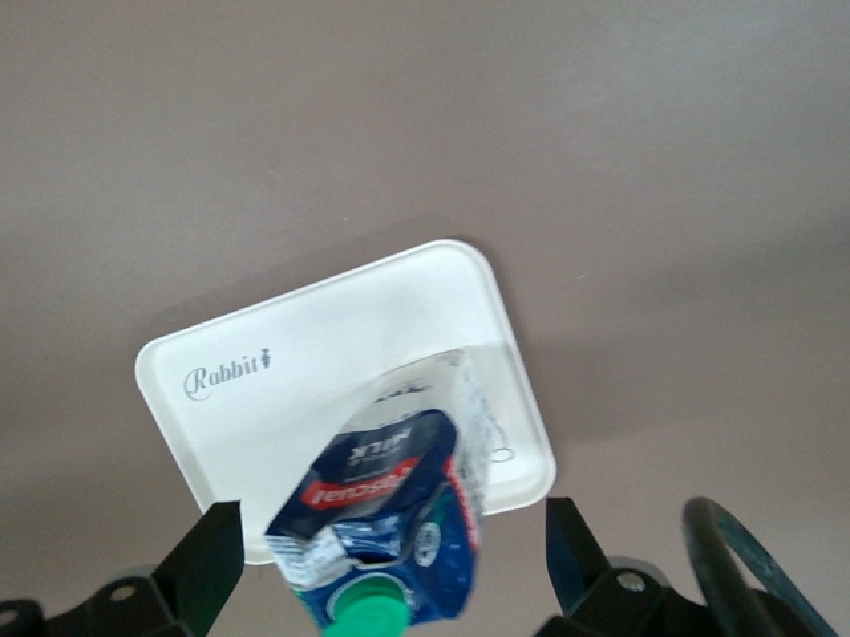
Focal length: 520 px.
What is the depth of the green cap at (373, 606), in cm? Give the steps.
Real size: about 2.9 cm
Edges: (335, 606), (407, 606)
Size in the image = 407 - 335 = 72 px
Distance = focal length * real size / size in the image = 520 * 2.9 / 72 = 20.9 cm
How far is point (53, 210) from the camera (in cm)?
41.3
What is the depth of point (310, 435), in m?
0.423
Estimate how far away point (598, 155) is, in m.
0.342
